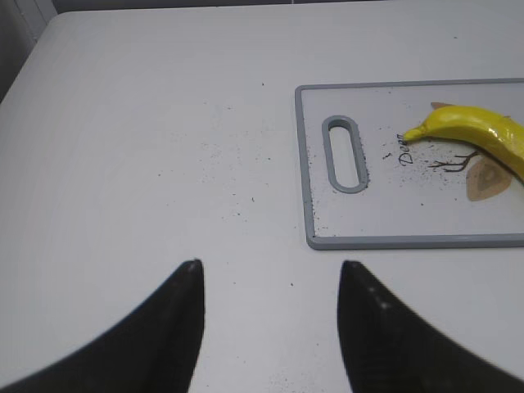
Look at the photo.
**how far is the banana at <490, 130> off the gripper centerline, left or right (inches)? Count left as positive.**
-8.8

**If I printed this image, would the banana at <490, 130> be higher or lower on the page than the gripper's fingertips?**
higher

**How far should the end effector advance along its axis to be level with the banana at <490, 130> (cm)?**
30.2

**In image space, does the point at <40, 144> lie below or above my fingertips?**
above

